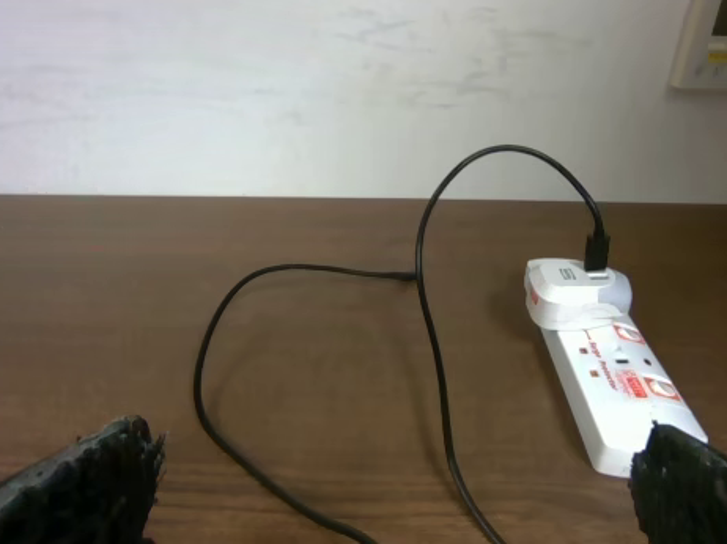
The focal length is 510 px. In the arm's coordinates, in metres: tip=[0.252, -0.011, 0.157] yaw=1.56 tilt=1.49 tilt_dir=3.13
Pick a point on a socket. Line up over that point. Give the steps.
Socket: at (611, 371)
Going straight down, the gripper lands: below the picture
Error right in the picture ≈ 0.135 m
Error up in the picture ≈ 0.186 m
Picture right, in the arm's axes = (cos(yaw), sin(yaw)) = (cos(1.56), sin(1.56)) = (0.011, 1.000)
Picture up, in the arm's axes = (-sin(yaw), cos(yaw)) = (-1.000, 0.011)
Move = error right × picture right + error up × picture up = 0.135 × (0.011, 1.000) + 0.186 × (-1.000, 0.011) = (-0.185, 0.137) m
Goal = tip + move = (0.252, -0.011) + (-0.185, 0.137) = (0.067, 0.126) m
Length of the move = √((-0.185)² + 0.137²) = 0.230 m
Lined up to begin with (within 0.02 m)? 0.230 ≥ 0.02, so no
